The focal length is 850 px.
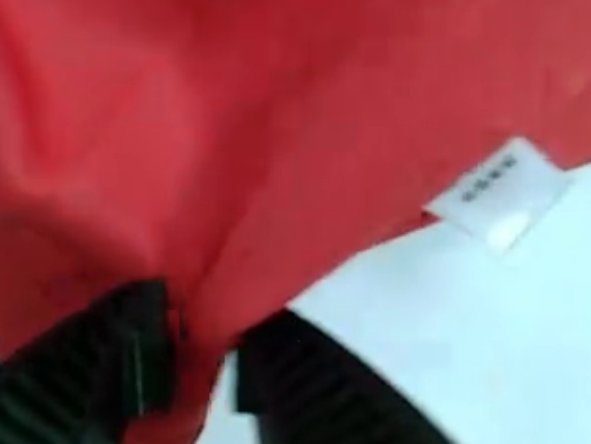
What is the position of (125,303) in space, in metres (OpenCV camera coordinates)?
(-0.026, 0.012, 0.127)

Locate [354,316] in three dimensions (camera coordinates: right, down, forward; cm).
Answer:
(1.0, 1.7, 15.4)

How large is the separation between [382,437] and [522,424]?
74 mm

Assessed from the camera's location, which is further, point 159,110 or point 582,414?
point 582,414

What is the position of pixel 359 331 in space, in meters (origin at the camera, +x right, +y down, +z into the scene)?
(0.011, 0.020, 0.155)

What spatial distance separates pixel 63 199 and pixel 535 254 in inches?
3.15

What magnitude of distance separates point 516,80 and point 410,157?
0.063 feet

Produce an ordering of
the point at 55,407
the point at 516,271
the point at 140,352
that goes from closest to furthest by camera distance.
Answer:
the point at 55,407 < the point at 140,352 < the point at 516,271

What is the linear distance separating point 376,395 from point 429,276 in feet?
0.153

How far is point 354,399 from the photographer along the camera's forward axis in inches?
4.24

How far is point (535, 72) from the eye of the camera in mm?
131

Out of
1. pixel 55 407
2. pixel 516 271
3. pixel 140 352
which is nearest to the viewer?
pixel 55 407

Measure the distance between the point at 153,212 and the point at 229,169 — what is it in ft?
0.048

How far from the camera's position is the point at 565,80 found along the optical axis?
0.132 meters

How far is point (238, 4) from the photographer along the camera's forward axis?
13.3cm

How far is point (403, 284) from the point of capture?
0.152 meters

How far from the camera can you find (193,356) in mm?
132

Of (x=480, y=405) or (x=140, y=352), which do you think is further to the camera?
(x=480, y=405)

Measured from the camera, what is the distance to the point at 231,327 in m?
0.130

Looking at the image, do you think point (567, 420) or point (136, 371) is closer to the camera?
point (136, 371)

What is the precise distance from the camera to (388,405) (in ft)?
0.348

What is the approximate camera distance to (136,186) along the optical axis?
138 mm
